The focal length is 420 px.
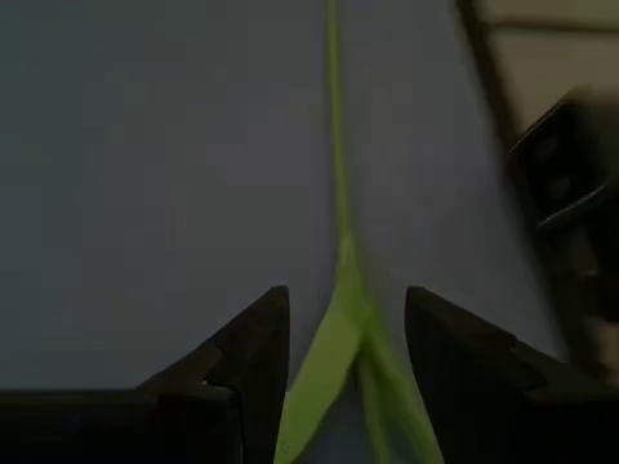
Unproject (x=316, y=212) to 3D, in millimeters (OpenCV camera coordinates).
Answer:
(4, -10, 201)

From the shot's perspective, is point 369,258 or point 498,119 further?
point 498,119

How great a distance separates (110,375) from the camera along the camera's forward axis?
0.524 feet

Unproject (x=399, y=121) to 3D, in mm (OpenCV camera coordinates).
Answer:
(50, -61, 232)

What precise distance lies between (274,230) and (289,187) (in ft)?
0.080

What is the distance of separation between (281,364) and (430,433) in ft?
0.350

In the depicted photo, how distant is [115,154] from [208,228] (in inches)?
2.34

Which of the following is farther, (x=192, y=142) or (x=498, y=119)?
(x=498, y=119)

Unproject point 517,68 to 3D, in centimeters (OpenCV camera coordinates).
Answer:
(13.7, -10.7, 27.2)

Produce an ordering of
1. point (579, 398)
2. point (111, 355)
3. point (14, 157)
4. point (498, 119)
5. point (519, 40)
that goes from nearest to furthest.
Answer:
point (579, 398) → point (111, 355) → point (14, 157) → point (498, 119) → point (519, 40)

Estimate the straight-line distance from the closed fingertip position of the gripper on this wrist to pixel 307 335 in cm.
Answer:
7.2

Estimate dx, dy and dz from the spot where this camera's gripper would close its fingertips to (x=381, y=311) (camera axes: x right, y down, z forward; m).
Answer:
(0.021, 0.015, 0.076)

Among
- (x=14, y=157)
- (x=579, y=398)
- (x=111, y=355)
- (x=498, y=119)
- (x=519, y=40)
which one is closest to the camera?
(x=579, y=398)

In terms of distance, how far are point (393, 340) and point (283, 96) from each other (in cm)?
14.0

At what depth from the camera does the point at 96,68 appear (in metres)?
0.218

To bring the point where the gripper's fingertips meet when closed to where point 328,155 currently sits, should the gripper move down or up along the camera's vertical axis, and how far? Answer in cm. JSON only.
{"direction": "up", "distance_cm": 6.0}

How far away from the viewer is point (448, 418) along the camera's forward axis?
8.0 centimetres

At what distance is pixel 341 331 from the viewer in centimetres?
17.4

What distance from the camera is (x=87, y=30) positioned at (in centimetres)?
22.8

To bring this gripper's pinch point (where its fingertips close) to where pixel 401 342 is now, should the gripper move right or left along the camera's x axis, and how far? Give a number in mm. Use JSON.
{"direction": "right", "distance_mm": 29}

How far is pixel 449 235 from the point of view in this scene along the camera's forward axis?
20.6 centimetres

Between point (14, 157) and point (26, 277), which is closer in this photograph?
point (26, 277)

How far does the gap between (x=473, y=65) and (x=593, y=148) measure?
110mm

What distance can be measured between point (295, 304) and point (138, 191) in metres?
0.089

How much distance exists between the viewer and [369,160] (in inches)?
8.59

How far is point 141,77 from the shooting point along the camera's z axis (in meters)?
0.220

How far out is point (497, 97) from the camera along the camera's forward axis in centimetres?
25.2
